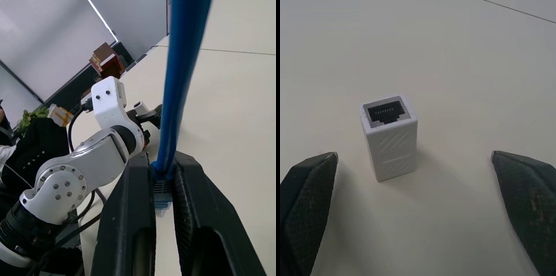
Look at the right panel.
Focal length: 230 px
What's the camera depth reading for the white coupler located at (389, 136)?
Options: 88 millimeters | 57 millimeters | 37 millimeters
88 millimeters
Across, is the white coupler located at (389, 136) bigger than 8.5 millimeters?
Options: Yes | No
Yes
